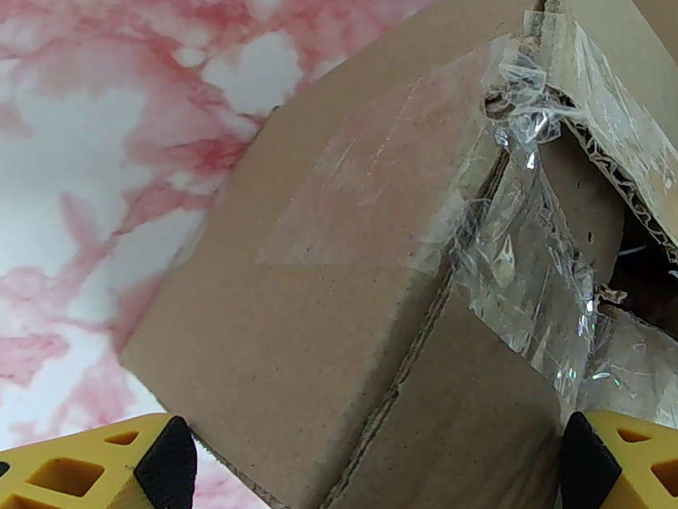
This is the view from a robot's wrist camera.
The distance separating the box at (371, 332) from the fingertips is 3.5 centimeters.
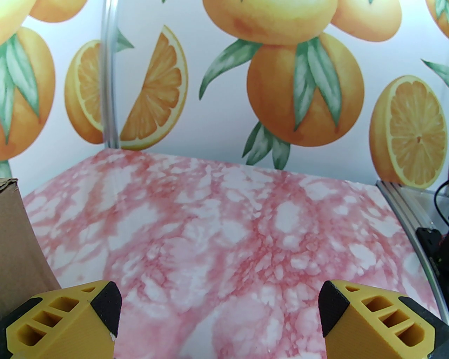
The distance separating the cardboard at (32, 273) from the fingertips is 12.0 centimeters.
